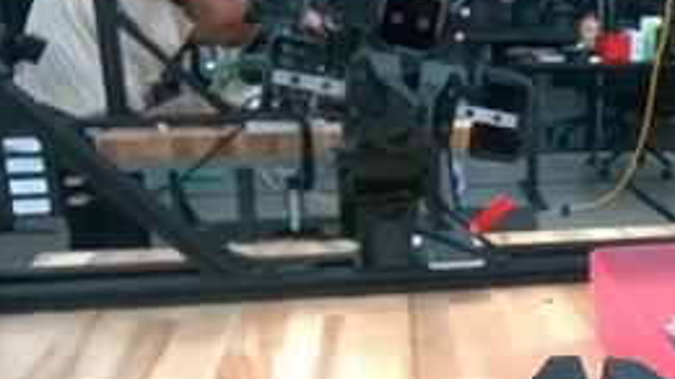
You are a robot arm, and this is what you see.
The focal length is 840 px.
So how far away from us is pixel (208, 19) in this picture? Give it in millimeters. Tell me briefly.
Pixel (208, 19) sits 1924 mm from the camera.
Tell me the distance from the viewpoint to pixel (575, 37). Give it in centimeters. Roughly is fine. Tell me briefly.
From the viewpoint of this photo, pixel (575, 37) is 461 cm away.
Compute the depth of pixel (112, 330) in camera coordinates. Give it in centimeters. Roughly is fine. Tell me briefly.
Pixel (112, 330) lies at roughly 72 cm from the camera.
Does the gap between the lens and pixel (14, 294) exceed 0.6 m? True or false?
true
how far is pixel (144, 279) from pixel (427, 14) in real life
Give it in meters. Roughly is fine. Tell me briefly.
Straight-line distance, pixel (427, 14) to pixel (144, 279): 0.36 m.
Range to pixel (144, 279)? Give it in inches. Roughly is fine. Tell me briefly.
In camera coordinates, pixel (144, 279) has a depth of 32 in.
